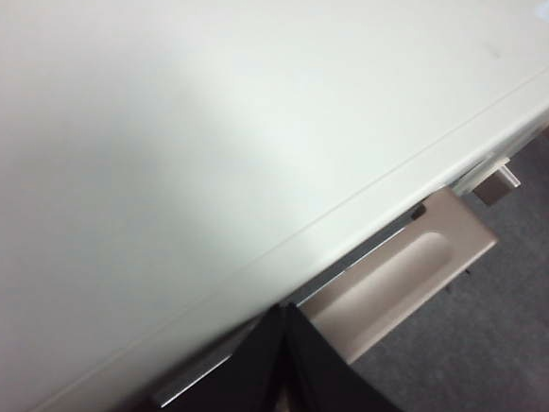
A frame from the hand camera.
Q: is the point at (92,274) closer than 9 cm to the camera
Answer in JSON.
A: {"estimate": false}
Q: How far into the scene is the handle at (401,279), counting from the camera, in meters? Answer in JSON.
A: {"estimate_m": 0.136}
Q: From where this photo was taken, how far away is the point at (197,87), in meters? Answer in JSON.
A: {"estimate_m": 0.136}
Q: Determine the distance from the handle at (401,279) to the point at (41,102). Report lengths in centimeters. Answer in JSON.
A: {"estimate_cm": 12.4}
